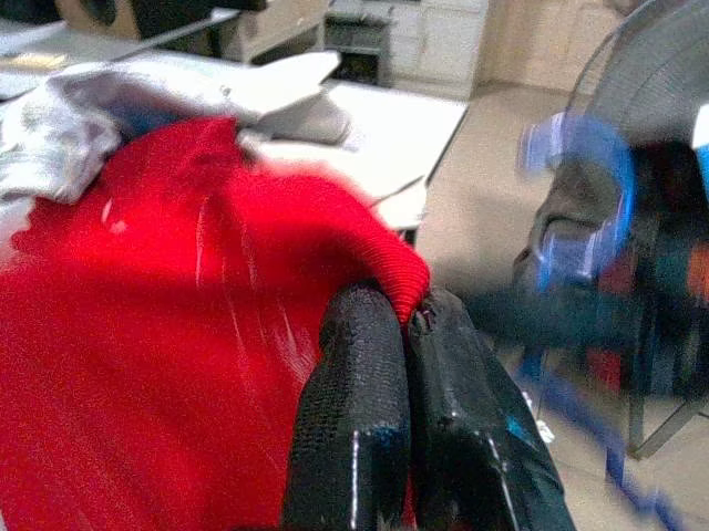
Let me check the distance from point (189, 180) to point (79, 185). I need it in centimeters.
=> Approx. 9.6 centimeters
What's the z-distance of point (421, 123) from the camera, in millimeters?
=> Approx. 714 millimeters
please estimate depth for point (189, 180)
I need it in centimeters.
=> Approx. 43.4 centimeters
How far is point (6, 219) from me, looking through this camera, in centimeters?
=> Approx. 48.7 centimeters
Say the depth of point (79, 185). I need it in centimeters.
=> Approx. 40.8 centimeters
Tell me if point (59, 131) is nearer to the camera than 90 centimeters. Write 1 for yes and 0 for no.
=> 1
